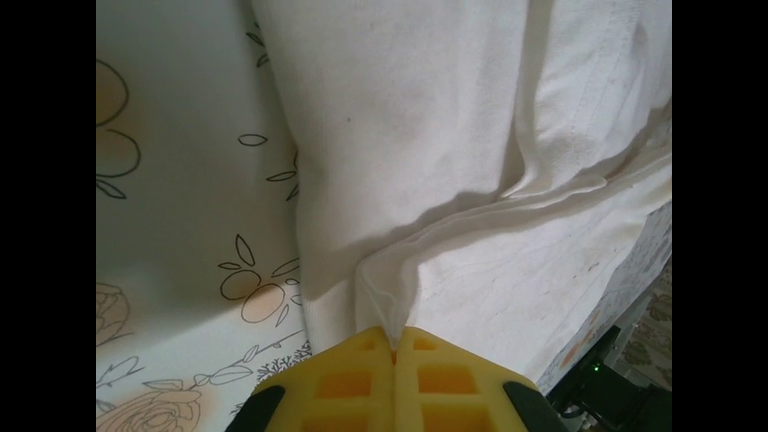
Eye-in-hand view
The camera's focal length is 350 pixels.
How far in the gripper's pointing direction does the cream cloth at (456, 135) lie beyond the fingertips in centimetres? Approx. 3.5 cm.
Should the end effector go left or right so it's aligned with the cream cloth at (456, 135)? Right.
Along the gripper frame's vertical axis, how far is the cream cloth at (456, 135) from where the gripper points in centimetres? Up by 4.8 cm.
